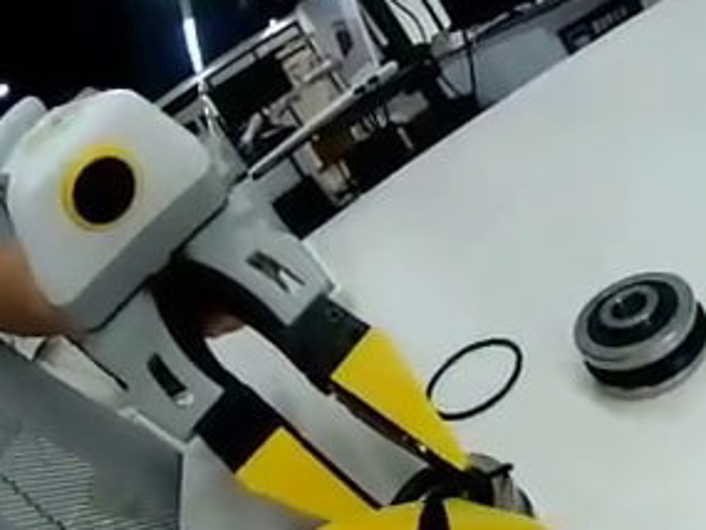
Prompt: Which sits further from the lens, the spot at (583, 45) or the spot at (194, 115)?
A: the spot at (583, 45) B: the spot at (194, 115)
Response: B

Prompt: What's the camera depth reading for the spot at (419, 442)?
A: 0.2 ft B: 0.1 ft C: 0.9 ft D: 0.4 ft
Response: D

Prompt: Find the distance between the spot at (209, 429) and the camera.
A: 0.3 ft B: 0.5 ft
Response: B

Prompt: For this image, is the spot at (452, 231) less than 0.5 ft away from the camera?
A: No B: Yes
Response: A

